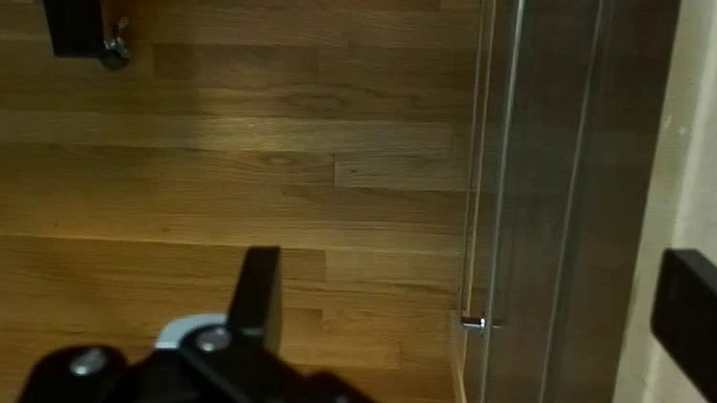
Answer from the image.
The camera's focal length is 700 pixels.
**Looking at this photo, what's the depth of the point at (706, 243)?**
8.8 inches

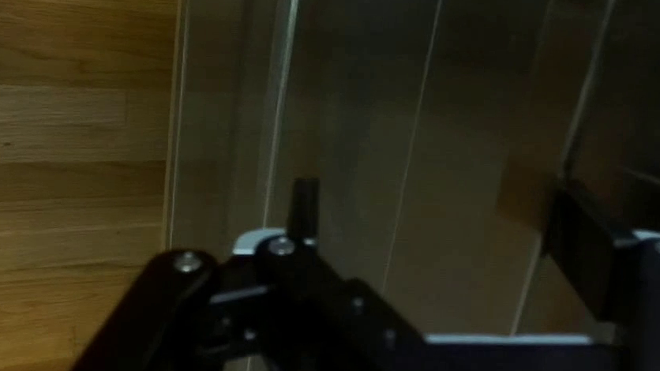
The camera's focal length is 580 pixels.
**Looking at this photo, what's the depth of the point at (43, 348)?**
37.4 inches

